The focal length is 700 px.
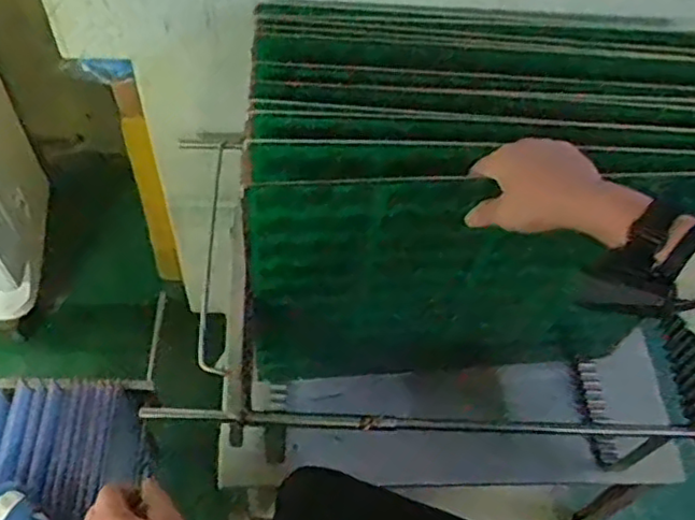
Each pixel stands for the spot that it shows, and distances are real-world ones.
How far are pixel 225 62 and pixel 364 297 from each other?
1.214ft

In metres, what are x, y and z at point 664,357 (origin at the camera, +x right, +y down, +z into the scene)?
(0.377, 0.117, 0.864)

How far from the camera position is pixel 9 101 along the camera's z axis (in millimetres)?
1596

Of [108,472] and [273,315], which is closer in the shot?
[273,315]

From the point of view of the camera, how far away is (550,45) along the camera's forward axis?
80.8 cm

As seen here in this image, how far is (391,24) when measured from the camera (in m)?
0.822

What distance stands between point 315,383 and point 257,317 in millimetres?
175

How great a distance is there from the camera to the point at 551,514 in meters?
1.222

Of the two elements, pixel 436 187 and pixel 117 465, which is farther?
pixel 117 465

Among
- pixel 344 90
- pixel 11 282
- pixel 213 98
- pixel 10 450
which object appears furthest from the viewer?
pixel 11 282

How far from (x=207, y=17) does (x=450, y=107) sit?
351 millimetres

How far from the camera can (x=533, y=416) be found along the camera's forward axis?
1.020m

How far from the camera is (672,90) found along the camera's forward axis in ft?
2.513

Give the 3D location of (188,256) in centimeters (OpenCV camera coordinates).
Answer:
(-27.9, -0.6, 122.0)

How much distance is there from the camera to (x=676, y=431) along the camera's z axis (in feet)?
2.518

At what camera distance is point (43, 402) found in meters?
1.199

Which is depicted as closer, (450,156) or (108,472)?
(450,156)

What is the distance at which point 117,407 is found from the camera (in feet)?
4.008

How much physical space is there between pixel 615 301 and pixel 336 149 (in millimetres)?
283

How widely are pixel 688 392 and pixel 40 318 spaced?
4.797ft

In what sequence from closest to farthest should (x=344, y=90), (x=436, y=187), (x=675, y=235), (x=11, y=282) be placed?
(x=675, y=235), (x=436, y=187), (x=344, y=90), (x=11, y=282)

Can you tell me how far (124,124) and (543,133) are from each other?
887 mm

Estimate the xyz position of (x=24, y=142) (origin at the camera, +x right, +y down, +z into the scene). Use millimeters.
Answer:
(-787, -286, 1682)
